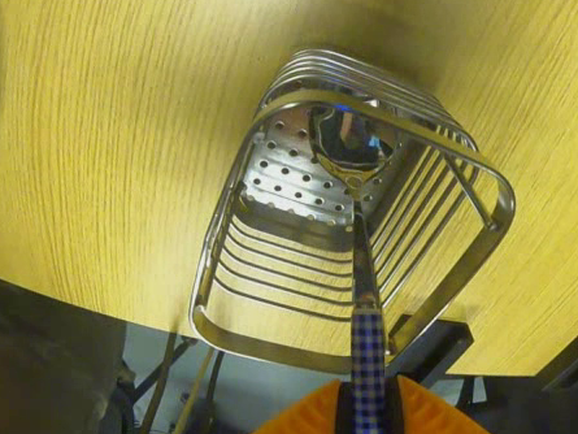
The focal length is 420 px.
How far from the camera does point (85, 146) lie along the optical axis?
217 millimetres

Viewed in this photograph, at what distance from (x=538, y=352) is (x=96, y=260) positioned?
14.01 inches

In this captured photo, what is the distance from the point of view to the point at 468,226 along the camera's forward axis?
0.719ft

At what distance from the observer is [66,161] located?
0.224 metres

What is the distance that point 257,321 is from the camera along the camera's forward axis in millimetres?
284

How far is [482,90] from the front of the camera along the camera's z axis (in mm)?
174

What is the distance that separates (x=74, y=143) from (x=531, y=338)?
1.176 feet

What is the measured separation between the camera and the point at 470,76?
0.171 metres

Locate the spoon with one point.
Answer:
(363, 254)

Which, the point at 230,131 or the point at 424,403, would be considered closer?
the point at 424,403

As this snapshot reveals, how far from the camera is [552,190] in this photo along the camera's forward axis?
200 millimetres

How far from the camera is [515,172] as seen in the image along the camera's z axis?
7.75 inches

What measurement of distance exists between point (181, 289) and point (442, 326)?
179mm

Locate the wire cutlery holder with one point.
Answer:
[440,163]

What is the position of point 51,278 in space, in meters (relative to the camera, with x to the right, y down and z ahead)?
(-0.189, 0.055, 0.285)

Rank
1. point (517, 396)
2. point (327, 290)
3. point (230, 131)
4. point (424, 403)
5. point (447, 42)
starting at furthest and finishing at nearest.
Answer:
point (517, 396), point (327, 290), point (230, 131), point (447, 42), point (424, 403)

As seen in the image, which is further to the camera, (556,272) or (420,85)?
(556,272)

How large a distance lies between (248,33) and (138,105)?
71mm

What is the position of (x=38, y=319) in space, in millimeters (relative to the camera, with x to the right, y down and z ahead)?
(-287, 128, 391)
